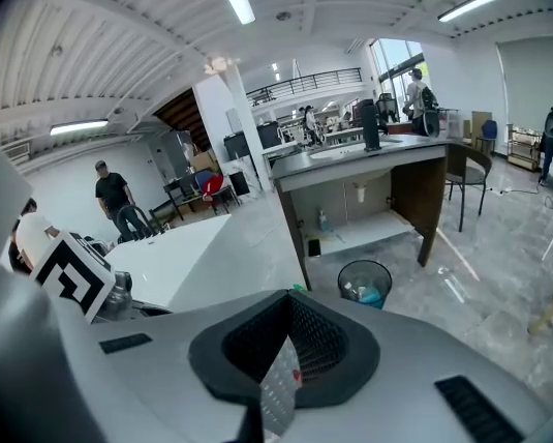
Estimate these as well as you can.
deeper object, the surface at <157, 151> vs the surface at <255, 208>: The surface at <157, 151>
deeper object, the surface at <355, 77> vs the surface at <306, 205>: The surface at <355, 77>
deeper object, the surface at <212, 275> vs the surface at <312, 192>: The surface at <312, 192>
distance camera to the surface at <320, 242>: 960 mm
